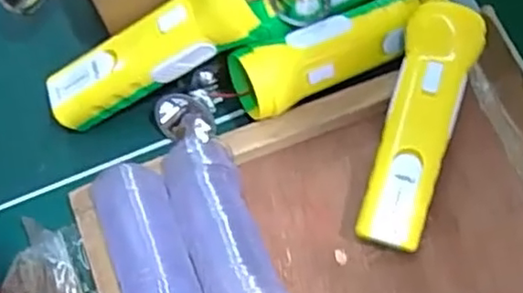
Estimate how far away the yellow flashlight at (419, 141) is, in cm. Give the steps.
Endpoints: (456, 2), (378, 244)
Real size: about 17.1 cm
Apparent size = sqrt((456 - 378)^2 + (244 - 2)^2) = 254 px
Focal length: about 630 px
Depth = focal length * real size / apparent size = 630 * 17.1 / 254 = 42.4 cm
